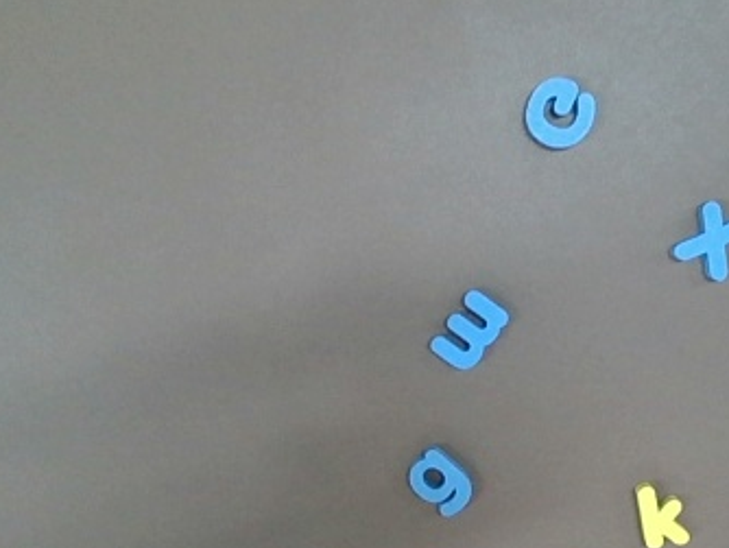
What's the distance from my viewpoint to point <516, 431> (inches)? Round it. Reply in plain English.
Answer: The estimated depth of point <516, 431> from the camera is 16 in.
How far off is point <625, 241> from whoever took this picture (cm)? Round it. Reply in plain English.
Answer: In camera coordinates, point <625, 241> has a depth of 40 cm.
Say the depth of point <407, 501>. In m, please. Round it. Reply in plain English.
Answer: In this image, the depth of point <407, 501> is roughly 0.42 m.
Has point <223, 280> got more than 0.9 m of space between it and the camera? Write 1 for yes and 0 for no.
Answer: 0
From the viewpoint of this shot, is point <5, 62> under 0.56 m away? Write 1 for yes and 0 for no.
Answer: 1
